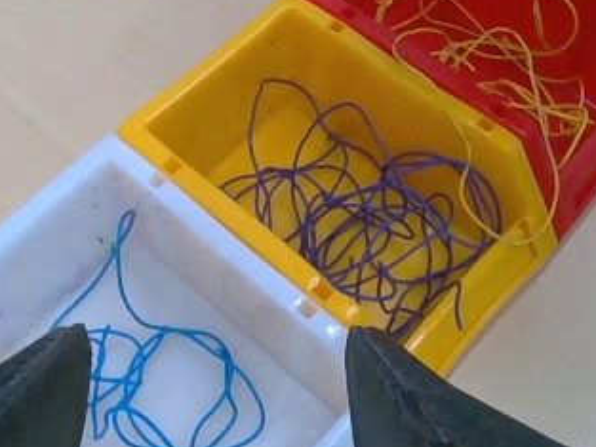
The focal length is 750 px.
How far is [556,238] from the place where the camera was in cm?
37.3

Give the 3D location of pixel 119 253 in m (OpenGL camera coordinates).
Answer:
(-0.093, -0.016, -0.383)

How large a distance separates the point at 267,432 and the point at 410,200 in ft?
0.458

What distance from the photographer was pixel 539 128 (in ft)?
1.154

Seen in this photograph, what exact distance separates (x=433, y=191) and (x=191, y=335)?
0.142 metres

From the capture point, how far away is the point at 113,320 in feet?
1.220

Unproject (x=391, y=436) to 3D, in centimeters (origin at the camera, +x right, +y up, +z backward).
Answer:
(1.3, -3.1, -10.7)

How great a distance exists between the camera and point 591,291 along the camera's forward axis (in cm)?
39.5

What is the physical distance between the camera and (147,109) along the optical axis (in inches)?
13.51

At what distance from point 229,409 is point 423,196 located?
0.479 ft

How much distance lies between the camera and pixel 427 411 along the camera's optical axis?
0.097 m

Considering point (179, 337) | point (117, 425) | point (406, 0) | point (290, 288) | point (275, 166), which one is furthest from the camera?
point (406, 0)

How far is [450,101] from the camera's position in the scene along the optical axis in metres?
0.353

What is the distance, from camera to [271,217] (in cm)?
40.0

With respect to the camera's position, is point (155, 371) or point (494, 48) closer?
point (155, 371)

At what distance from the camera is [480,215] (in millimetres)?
370

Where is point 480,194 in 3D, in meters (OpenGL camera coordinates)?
(0.087, 0.013, -0.364)

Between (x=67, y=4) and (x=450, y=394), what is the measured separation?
0.441 m

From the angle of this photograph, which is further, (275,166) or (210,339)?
(275,166)

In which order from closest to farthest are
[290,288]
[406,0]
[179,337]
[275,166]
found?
[290,288] < [179,337] < [275,166] < [406,0]

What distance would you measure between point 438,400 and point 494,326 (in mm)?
295

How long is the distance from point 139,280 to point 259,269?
3.84 inches
